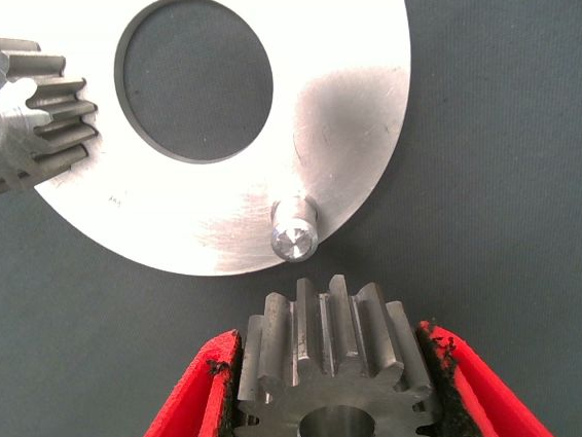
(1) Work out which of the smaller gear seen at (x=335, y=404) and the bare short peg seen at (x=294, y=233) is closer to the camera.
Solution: smaller gear
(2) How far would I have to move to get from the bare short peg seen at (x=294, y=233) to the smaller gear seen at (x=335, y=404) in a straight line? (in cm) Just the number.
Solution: 5.5
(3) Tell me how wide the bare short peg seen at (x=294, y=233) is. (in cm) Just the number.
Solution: 1.4
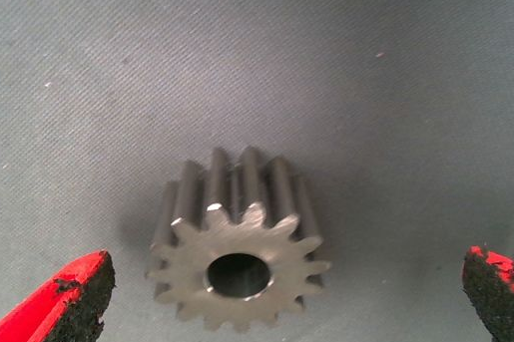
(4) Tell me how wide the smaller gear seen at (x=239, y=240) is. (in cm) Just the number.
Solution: 3.9
